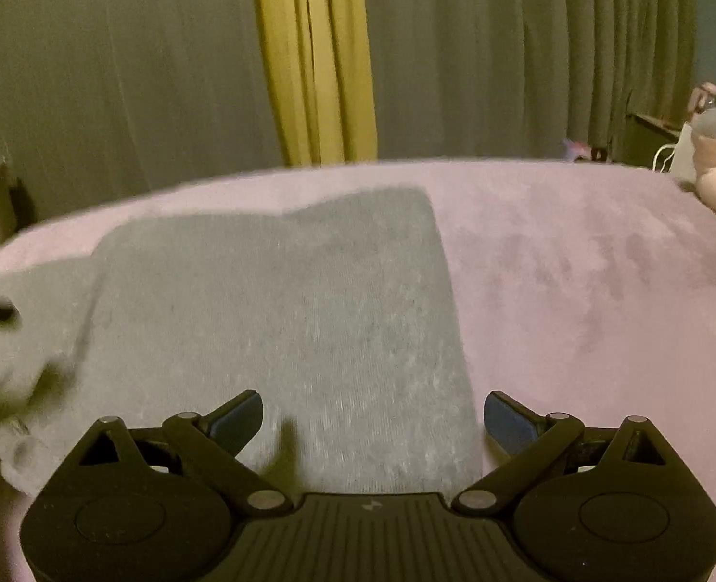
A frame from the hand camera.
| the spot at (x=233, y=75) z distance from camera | 0.838 m |
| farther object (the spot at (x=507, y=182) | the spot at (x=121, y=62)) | the spot at (x=121, y=62) |
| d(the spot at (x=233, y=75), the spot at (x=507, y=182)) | 0.864 m |
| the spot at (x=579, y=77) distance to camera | 0.773 m |
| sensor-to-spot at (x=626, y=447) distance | 0.058 m |
